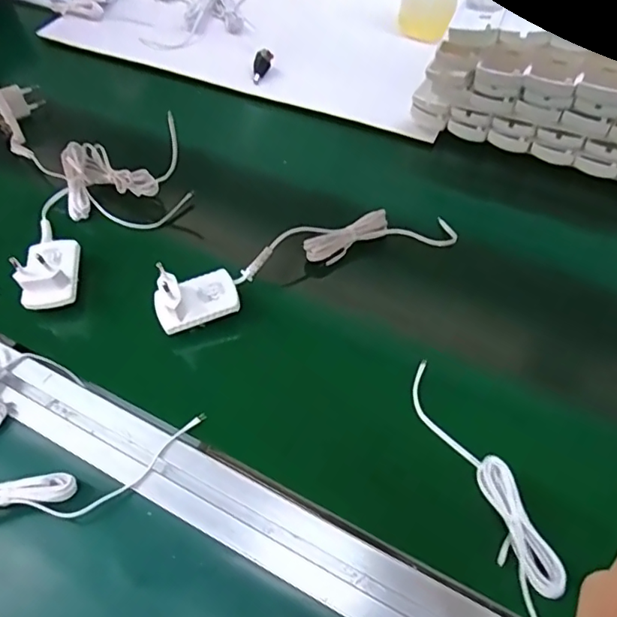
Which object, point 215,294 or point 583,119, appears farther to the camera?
point 583,119

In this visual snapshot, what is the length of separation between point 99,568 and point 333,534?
140 mm

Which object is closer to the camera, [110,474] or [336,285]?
[110,474]

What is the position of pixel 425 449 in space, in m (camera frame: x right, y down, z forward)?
(0.111, 0.134, 0.509)

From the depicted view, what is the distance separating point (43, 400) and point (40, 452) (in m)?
0.039

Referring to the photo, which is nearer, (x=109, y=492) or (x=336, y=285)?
(x=109, y=492)

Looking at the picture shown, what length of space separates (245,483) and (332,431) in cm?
17.1

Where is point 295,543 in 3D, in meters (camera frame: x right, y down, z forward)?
(-0.008, 0.142, 0.327)

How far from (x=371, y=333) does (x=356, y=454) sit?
11.4 cm

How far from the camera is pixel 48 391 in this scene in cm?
38.5

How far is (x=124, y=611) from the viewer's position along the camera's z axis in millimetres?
310

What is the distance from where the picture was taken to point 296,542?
0.327 metres

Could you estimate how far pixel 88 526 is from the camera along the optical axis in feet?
1.073

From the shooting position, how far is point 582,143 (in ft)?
1.551

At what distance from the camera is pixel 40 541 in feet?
1.063

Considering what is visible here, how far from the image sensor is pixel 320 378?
0.497 meters

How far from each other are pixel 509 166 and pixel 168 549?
454mm

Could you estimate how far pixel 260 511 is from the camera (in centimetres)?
33.5

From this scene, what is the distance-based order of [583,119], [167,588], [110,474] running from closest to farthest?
1. [167,588]
2. [110,474]
3. [583,119]

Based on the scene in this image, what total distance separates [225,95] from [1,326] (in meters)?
0.469

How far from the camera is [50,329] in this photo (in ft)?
1.452

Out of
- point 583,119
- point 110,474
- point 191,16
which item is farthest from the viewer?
point 191,16

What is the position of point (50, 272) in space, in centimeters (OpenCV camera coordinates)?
(-19.2, -2.7, 40.2)
